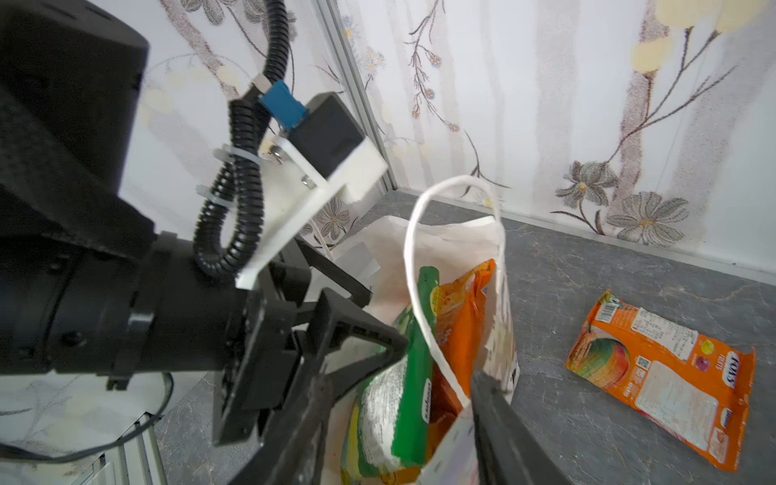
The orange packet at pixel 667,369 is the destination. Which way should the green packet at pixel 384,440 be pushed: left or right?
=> right
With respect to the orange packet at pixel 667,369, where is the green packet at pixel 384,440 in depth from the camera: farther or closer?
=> closer
